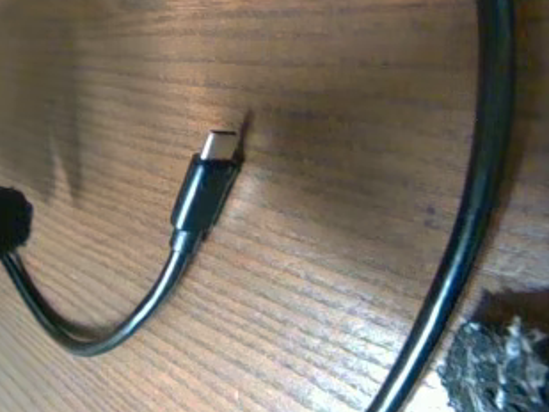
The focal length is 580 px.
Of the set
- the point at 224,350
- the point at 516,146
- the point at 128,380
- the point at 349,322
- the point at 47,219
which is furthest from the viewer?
the point at 47,219

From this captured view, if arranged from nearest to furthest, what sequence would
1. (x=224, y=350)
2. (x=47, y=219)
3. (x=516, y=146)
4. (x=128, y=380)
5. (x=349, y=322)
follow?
(x=516, y=146) < (x=349, y=322) < (x=224, y=350) < (x=128, y=380) < (x=47, y=219)

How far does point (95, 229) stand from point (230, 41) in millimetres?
74

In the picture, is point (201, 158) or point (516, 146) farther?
point (201, 158)

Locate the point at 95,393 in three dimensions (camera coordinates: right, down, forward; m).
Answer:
(-0.056, 0.059, 0.176)

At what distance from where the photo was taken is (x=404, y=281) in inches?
4.39

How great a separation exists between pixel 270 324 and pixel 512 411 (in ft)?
0.176

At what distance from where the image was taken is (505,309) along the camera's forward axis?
10.2 centimetres

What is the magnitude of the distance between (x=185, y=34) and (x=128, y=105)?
1.10 inches

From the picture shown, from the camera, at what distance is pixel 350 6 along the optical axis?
4.47 inches

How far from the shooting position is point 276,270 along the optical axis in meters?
0.129

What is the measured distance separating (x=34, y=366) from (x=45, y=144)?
0.082m

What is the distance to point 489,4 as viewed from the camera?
0.098m

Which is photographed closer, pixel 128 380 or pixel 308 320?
pixel 308 320

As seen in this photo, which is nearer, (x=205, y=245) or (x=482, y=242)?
(x=482, y=242)

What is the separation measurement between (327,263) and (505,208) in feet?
0.114

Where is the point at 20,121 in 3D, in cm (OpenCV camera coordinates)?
(-9.1, -3.0, 19.5)

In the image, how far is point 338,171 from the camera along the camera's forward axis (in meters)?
0.118

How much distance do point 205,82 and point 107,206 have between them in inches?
2.07

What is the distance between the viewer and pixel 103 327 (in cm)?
17.1

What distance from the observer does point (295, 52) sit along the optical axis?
4.79 inches

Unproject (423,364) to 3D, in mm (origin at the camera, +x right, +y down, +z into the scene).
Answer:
(26, 28, 111)

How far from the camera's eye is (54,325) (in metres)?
0.187
